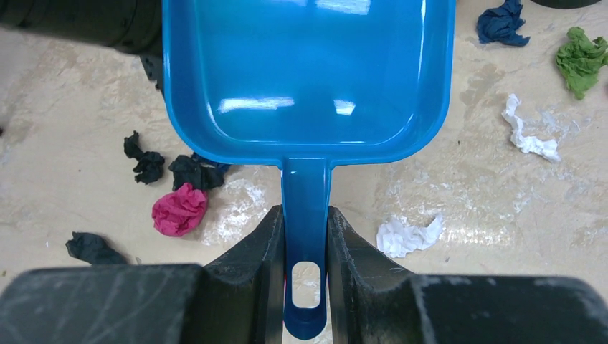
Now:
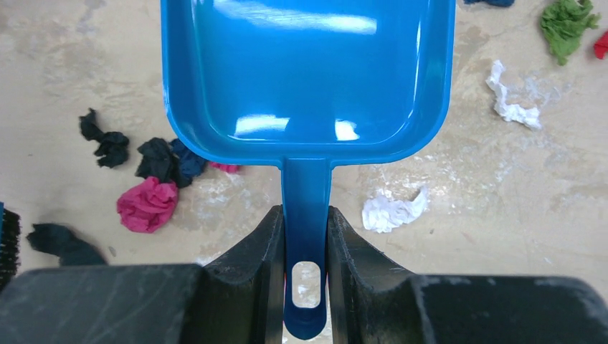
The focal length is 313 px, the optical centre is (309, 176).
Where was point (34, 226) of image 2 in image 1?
[73, 234]
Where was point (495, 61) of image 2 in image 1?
[510, 95]
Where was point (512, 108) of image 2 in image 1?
[529, 140]
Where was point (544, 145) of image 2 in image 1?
[564, 177]
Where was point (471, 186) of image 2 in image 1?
[488, 216]
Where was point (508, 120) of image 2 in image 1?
[526, 151]
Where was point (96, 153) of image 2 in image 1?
[135, 169]
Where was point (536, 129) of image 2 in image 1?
[555, 161]
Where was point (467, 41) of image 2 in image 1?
[483, 77]
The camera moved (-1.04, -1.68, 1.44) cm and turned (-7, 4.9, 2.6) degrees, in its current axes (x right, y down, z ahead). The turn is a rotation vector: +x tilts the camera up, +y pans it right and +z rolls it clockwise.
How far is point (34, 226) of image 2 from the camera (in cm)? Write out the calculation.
In image 1: (73, 234)
Lens distortion: small
With the camera's turn undone = (73, 234) rotated by (7, -4.9, -2.6) degrees = (35, 210)
Disparity in y = 210 − 226 = -16 px
Pixels from centre = 210 − 176 = 34 px
Depth = (focal length × move down − pixels from centre × move ahead) ÷ disparity = (313 × (-1.68) − 34 × 1.44) ÷ (-16) = (-525.84 − 48.96) ÷ (-16) = -574.8 ÷ (-16) = 35.9 cm
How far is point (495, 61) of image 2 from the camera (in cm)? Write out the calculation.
In image 1: (510, 95)
Lens distortion: small
With the camera's turn undone = (510, 95) rotated by (7, -4.9, -2.6) degrees = (477, 49)
Disparity in x = 477 − 495 = -18 px
Pixels from centre = 477 − 309 = 168 px
Depth = (focal length × move right − pixels from centre × move ahead) ÷ disparity = (313 × (-1.04) − 168 × 1.44) ÷ (-18) = (-325.52 − 241.92) ÷ (-18) = -567.44 ÷ (-18) = 31.5 cm
